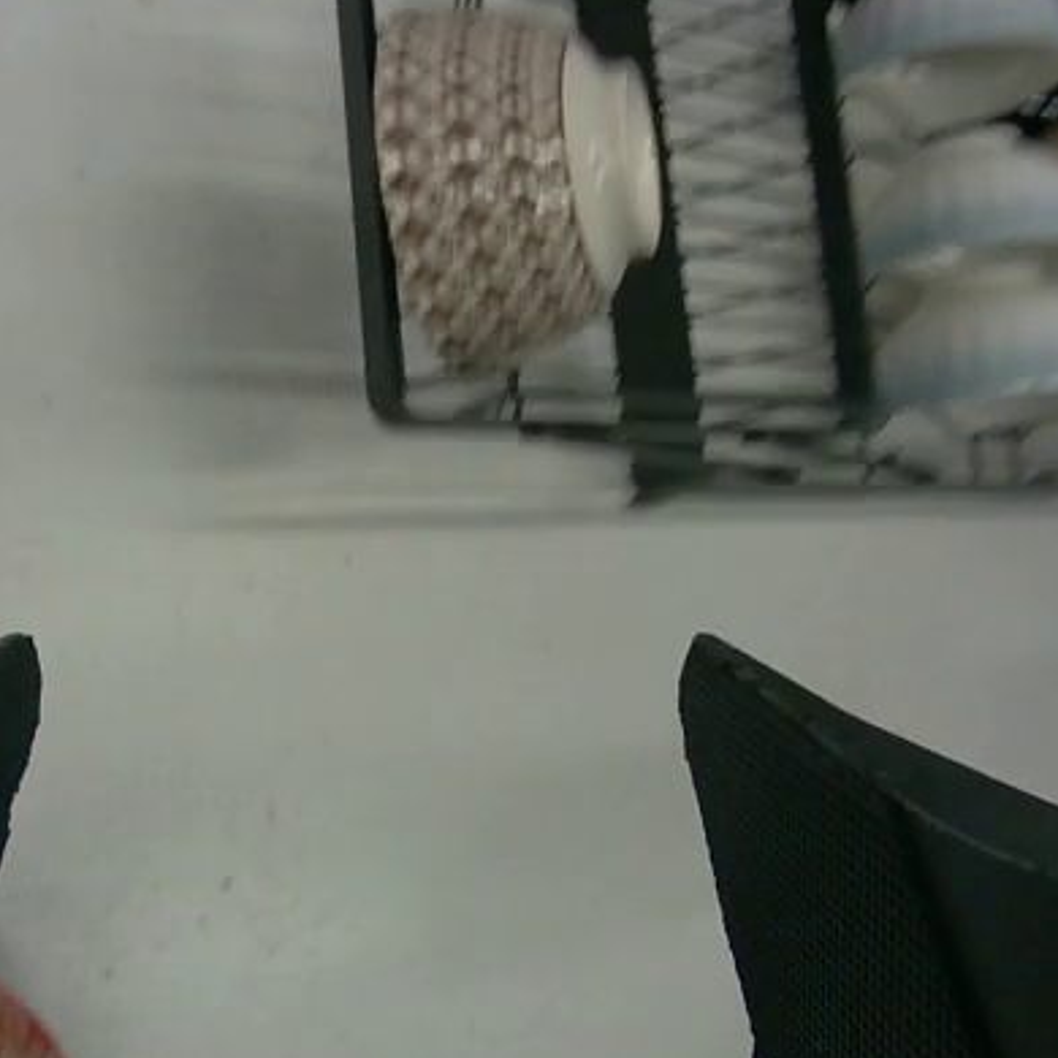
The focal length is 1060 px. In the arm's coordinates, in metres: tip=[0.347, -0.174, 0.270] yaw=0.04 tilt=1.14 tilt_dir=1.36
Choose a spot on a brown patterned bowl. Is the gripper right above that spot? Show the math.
Brown patterned bowl: pixel (516, 161)
Where the gripper would land: (15, 756)
Gap right in the image ≈ 0.085 m
Gap up in the image ≈ 0.155 m
Image right, in the arm's axes = (cos(yaw), sin(yaw)) = (cos(0.04), sin(0.04)) = (0.999, 0.040)
Image up, in the arm's axes = (-sin(yaw), cos(yaw)) = (-0.040, 0.999)
Move = gap right × image right + gap up × image up = 0.085 × (0.999, 0.040) + 0.155 × (-0.040, 0.999) = (0.079, 0.158) m
New position = tip + move = (0.347, -0.174) + (0.079, 0.158) = (0.426, -0.016) m
Length of the move = √(0.079² + 0.158²) = 0.177 m
Lined up (within 0.02 m)? 0.177 ≥ 0.02, so no
